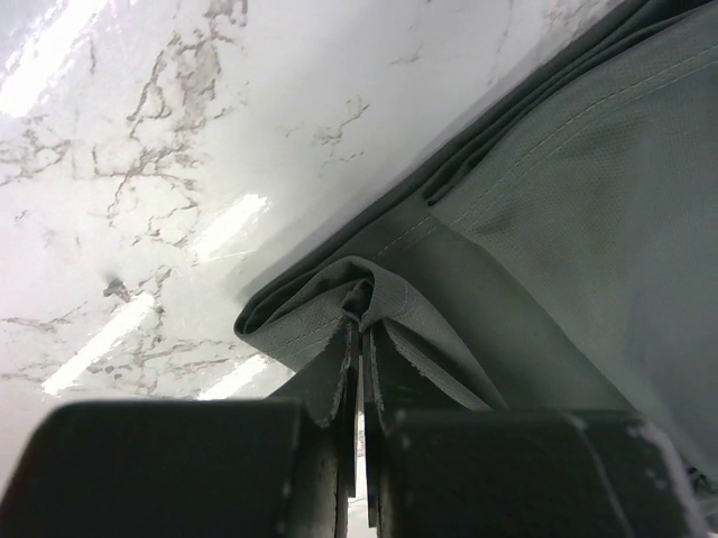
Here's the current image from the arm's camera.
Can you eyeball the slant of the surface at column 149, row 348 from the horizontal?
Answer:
About 0°.
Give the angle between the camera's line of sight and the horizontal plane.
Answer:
About 50°.
